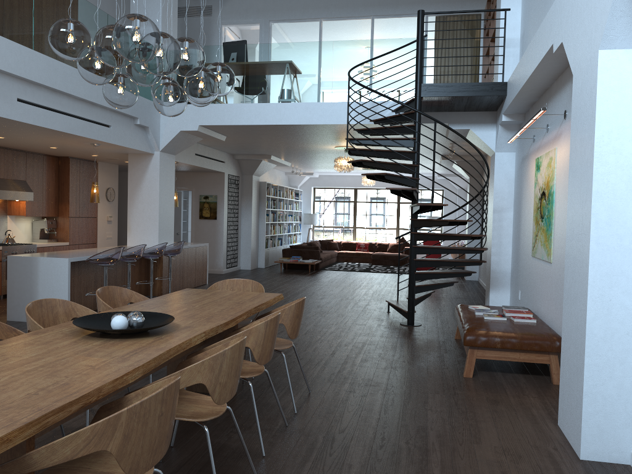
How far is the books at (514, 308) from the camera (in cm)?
634.4
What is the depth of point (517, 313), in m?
6.014
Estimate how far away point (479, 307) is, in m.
6.369
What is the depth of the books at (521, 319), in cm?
571.0
